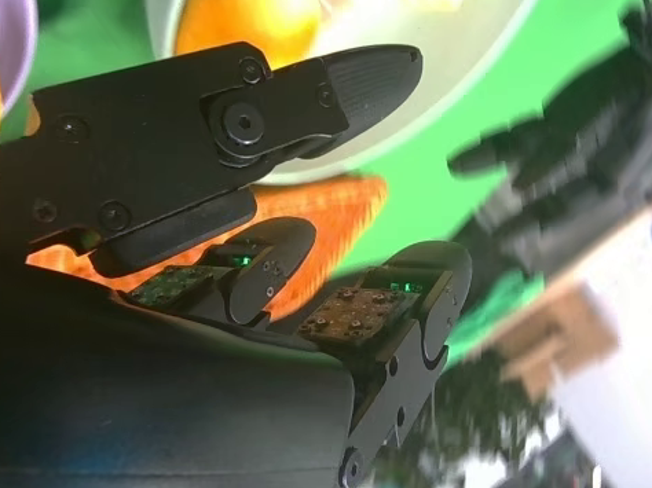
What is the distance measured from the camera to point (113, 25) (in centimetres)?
26.3

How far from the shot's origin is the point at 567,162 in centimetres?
35.0

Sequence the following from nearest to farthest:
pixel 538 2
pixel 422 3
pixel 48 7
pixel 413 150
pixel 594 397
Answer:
pixel 48 7, pixel 422 3, pixel 538 2, pixel 413 150, pixel 594 397

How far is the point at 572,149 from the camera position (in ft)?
1.131

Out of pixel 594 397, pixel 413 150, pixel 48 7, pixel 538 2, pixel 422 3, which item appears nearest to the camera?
pixel 48 7

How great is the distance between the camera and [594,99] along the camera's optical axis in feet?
1.110

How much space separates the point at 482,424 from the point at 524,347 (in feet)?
4.666

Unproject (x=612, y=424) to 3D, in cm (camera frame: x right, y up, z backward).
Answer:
(117.7, -74.2, -211.2)

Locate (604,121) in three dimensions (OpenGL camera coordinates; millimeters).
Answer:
(180, 79, -334)

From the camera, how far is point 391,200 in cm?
64.1

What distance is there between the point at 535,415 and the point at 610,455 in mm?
1346

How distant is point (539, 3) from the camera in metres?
0.454

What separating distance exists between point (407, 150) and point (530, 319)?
1922 millimetres

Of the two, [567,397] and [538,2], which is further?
[567,397]

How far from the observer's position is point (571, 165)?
35.0 centimetres

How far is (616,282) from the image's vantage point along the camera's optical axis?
2.098 m

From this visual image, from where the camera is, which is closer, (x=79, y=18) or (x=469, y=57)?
(x=79, y=18)

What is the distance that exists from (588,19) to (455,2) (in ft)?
1.013

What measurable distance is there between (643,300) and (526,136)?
6.689 ft

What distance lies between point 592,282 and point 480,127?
1783mm

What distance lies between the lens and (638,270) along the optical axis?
2052mm

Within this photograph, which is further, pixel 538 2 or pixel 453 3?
pixel 538 2

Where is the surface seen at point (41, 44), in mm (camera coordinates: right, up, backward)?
(-135, 95, -261)
